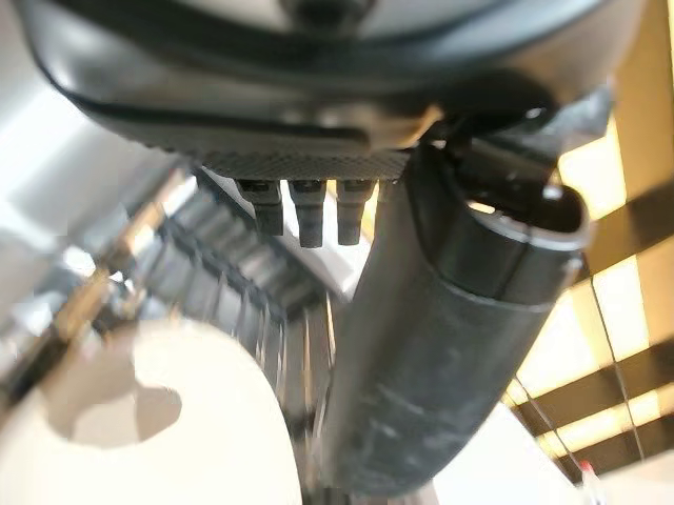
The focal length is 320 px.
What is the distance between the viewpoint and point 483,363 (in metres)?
0.060

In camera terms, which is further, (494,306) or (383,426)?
(383,426)

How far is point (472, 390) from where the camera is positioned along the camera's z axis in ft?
0.212

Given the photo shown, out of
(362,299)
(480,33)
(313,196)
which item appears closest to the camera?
(480,33)

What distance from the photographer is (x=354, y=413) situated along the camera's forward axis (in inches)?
3.01

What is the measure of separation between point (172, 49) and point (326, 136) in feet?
0.079

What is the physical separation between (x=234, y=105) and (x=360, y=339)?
5.1 cm

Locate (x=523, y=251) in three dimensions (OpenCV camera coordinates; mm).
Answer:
(26, -2, 48)

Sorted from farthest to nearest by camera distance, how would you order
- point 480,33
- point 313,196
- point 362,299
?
point 313,196 → point 362,299 → point 480,33

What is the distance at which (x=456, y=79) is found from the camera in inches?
1.67

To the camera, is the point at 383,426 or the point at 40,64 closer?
the point at 40,64

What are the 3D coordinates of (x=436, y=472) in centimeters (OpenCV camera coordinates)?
(2.2, 5.4, 8.4)

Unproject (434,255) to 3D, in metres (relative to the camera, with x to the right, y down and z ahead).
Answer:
(0.014, -0.002, 0.053)

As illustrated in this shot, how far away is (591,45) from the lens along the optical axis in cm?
4.0

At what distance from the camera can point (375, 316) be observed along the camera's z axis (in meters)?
0.067

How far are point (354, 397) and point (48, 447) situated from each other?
0.142 meters

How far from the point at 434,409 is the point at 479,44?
6.5 centimetres

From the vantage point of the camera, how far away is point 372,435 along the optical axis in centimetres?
7.6

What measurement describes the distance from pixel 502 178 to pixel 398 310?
0.098ft

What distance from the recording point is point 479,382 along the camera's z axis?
6.3 cm

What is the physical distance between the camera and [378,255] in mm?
65

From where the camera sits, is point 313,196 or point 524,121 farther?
point 313,196

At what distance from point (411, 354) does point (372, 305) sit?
1.3cm
